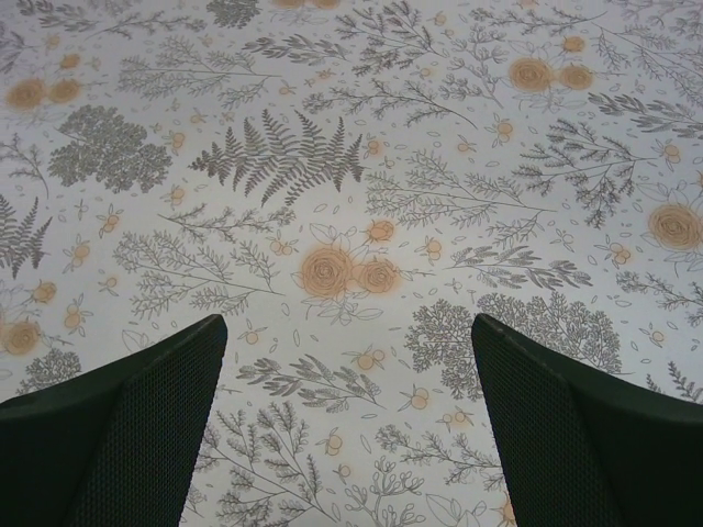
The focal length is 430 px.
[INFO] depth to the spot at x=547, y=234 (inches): 14
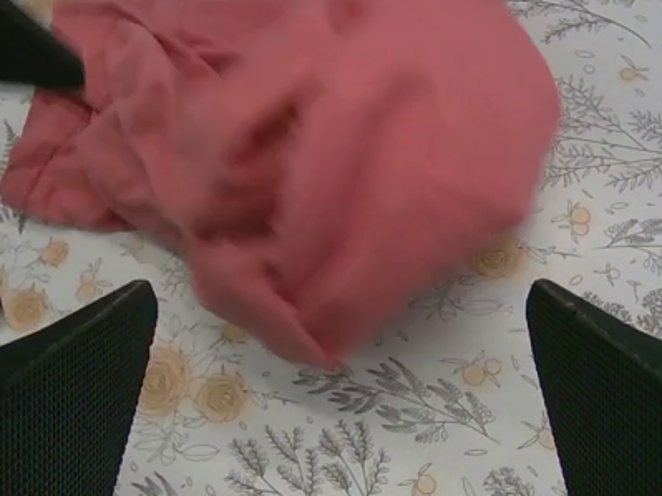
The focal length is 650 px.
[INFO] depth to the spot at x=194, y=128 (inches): 11
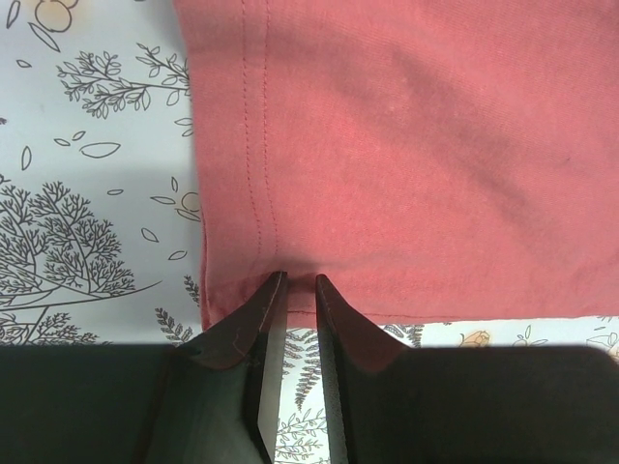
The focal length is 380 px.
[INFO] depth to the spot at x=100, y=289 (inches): 5
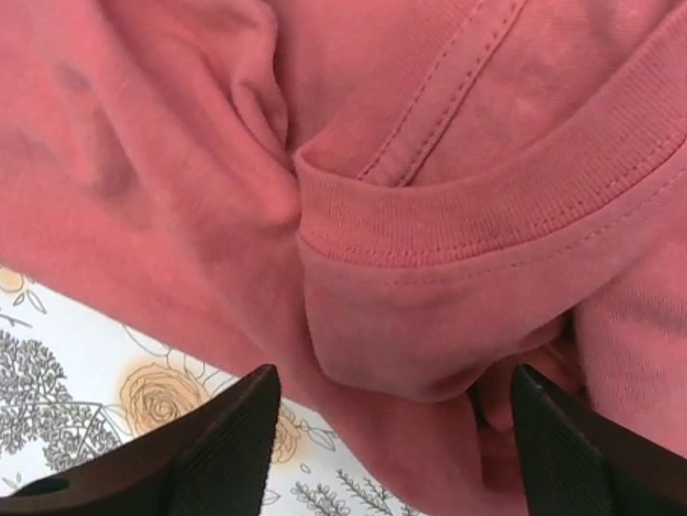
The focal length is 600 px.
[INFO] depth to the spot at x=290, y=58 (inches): 6
